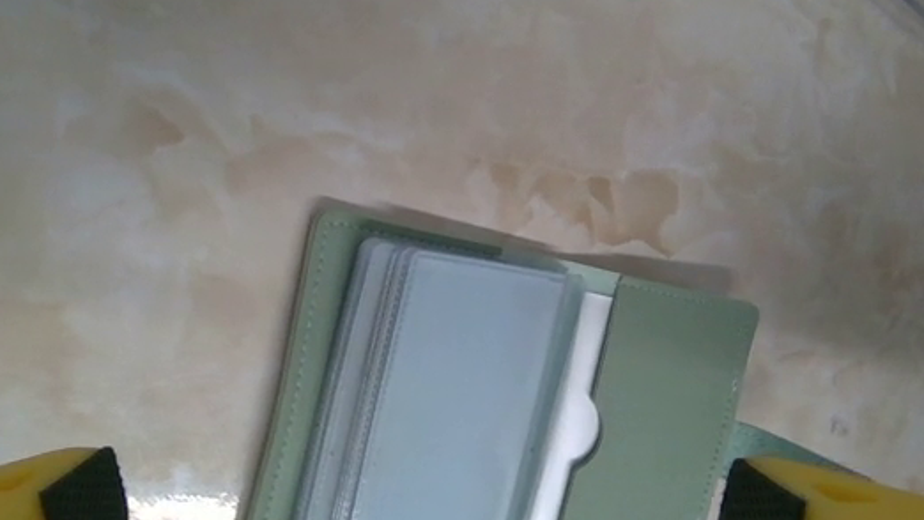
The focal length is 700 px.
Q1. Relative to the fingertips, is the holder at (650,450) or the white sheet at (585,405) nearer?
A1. white sheet

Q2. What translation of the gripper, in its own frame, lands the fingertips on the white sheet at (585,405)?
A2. right 5.2 cm, then down 7.3 cm, then forward 10.5 cm

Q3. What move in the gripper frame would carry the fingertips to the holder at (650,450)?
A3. right 7.9 cm, then down 10.0 cm, then forward 11.3 cm

